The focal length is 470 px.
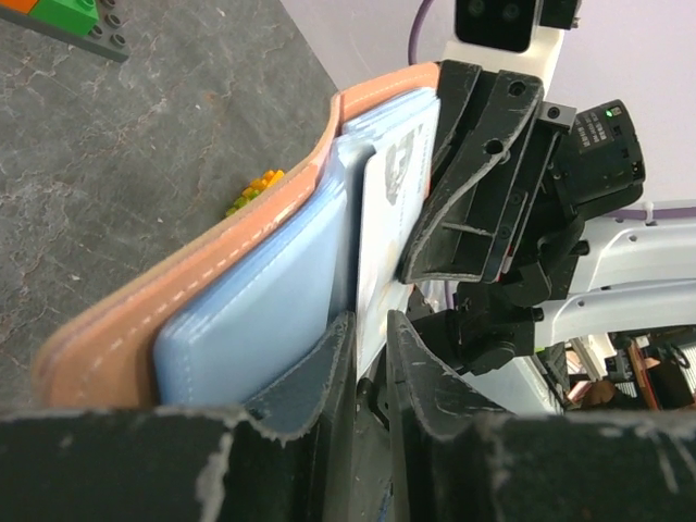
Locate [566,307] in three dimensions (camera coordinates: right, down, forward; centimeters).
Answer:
(19.1, 4.0, 39.9)

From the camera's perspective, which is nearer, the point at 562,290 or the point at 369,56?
the point at 562,290

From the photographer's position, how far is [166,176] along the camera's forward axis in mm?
338

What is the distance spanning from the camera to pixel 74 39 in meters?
0.310

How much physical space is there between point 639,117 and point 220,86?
522mm

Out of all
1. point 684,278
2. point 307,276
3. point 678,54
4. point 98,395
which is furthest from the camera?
point 678,54

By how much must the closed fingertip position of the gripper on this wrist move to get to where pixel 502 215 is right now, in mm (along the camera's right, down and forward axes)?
(69, -41, 80)

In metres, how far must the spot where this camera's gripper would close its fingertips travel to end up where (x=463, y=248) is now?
0.101

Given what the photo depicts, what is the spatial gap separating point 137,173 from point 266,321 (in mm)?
265

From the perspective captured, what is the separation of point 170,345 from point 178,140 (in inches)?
12.67

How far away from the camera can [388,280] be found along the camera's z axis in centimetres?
16.4

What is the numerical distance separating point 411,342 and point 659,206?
333mm

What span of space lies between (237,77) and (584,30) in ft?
1.362

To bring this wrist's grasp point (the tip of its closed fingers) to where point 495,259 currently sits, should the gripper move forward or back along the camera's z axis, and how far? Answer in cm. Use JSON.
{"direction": "forward", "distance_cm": 8.2}

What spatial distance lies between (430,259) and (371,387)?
272 mm

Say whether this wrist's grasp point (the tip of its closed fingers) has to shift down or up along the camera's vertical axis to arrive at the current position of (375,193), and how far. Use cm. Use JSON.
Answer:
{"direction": "up", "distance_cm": 3.7}

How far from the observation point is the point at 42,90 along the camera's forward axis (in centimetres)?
28.5

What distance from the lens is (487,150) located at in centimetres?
21.2

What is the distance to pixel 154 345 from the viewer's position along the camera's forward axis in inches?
2.86

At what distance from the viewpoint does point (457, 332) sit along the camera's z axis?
0.452 metres

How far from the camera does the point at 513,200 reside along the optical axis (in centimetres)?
22.8

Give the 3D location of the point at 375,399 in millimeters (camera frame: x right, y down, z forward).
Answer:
(26, 127, 430)

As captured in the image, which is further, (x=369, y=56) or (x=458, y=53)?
(x=369, y=56)

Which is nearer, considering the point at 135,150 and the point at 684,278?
the point at 135,150

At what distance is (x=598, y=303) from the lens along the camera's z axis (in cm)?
39.4

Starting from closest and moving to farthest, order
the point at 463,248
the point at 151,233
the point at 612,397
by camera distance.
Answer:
1. the point at 463,248
2. the point at 151,233
3. the point at 612,397

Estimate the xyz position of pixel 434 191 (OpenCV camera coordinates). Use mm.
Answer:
(36, -28, 192)
